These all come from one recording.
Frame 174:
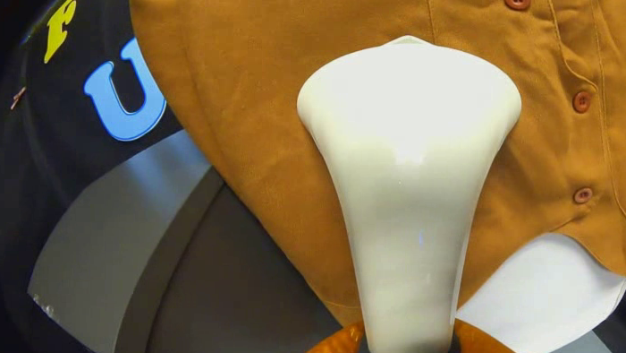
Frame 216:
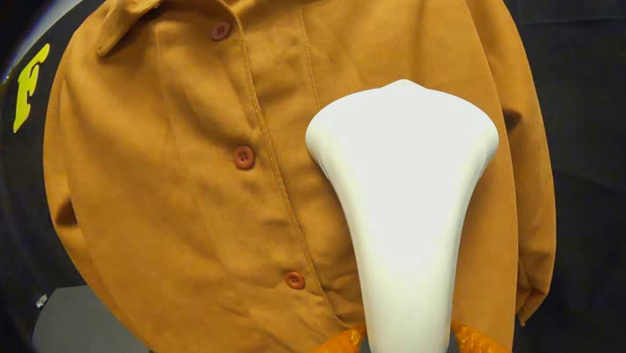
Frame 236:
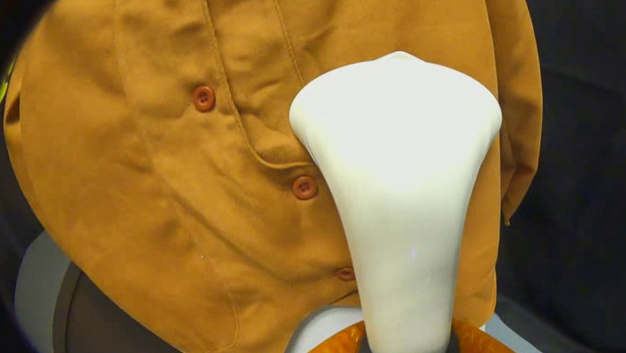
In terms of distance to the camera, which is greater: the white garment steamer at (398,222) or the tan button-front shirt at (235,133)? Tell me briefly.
The tan button-front shirt, by depth.
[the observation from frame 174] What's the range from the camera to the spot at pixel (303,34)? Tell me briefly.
Depth: 145 mm.
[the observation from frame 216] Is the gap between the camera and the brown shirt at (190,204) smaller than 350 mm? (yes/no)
Yes.
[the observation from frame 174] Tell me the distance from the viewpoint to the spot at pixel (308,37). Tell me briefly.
About 145 mm.
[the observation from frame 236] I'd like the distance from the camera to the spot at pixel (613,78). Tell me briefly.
The depth is 255 mm.
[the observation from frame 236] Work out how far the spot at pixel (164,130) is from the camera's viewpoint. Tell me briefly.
It's 159 mm away.
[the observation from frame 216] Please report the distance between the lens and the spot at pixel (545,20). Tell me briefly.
417 mm, roughly.
